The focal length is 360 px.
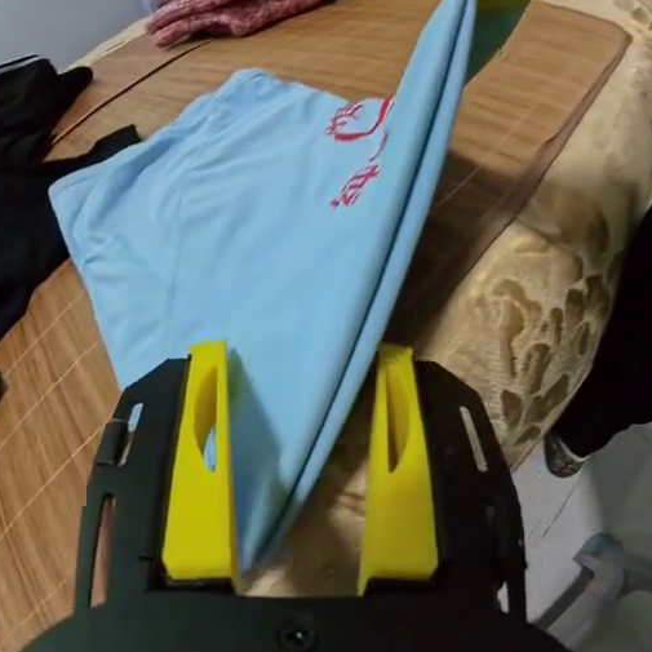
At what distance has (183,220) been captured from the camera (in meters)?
0.313

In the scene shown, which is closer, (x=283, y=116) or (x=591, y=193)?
(x=591, y=193)

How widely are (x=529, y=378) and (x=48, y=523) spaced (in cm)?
38.4

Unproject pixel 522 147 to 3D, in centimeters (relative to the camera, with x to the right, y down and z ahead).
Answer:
(19.5, -17.7, 31.1)

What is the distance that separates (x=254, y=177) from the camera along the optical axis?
32.4cm

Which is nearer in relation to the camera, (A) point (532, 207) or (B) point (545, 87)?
(A) point (532, 207)

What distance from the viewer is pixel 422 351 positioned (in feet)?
0.744

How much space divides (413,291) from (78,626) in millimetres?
245

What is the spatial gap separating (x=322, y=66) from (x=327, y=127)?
0.242 meters

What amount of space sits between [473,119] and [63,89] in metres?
1.047

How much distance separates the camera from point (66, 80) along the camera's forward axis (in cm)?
73.5

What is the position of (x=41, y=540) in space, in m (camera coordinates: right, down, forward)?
(-0.220, 0.165, 0.197)

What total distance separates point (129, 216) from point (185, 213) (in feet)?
0.253

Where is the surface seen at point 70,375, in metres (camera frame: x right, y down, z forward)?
(-0.232, 0.042, 0.278)

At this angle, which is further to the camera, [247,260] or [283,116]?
[283,116]

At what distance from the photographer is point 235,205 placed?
0.308 metres

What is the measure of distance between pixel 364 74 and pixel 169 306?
0.428m

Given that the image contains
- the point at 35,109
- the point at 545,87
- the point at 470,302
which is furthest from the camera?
the point at 35,109

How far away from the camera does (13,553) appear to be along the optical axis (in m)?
0.192

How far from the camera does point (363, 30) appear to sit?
57.3 cm

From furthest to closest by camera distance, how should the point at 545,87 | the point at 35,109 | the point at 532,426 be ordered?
the point at 35,109 > the point at 545,87 > the point at 532,426

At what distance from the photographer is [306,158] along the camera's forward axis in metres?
0.325

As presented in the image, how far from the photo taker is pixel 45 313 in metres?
0.333
